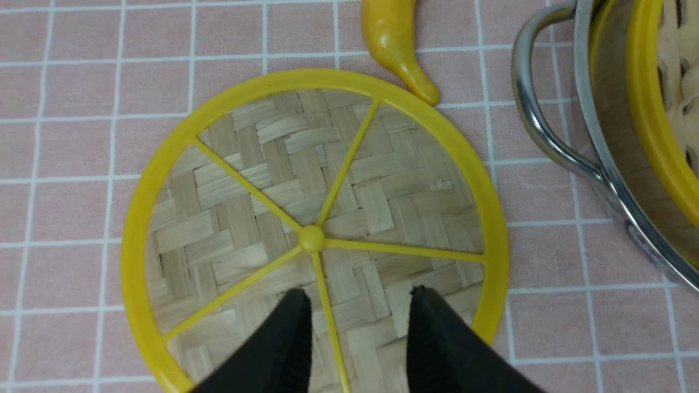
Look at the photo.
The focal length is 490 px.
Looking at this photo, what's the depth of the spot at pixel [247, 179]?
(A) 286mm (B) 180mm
(A) 286mm
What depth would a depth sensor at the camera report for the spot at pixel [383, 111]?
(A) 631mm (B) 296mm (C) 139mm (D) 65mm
(B) 296mm
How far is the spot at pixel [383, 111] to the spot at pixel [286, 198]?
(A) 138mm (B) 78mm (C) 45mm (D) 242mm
(B) 78mm
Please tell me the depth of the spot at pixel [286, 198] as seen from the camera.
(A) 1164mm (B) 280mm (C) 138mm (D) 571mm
(B) 280mm
